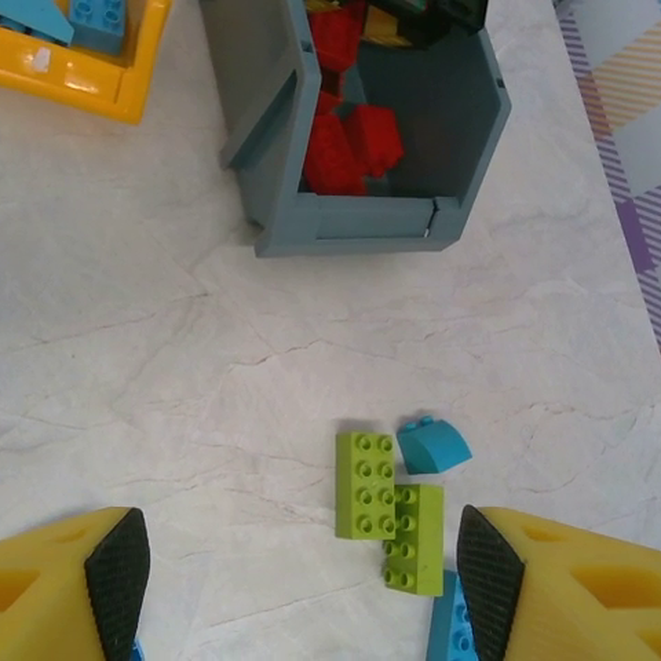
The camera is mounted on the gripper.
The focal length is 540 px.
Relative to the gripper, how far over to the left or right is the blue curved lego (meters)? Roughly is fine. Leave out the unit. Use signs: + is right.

0.09

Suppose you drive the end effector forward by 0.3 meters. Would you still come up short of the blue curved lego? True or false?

False

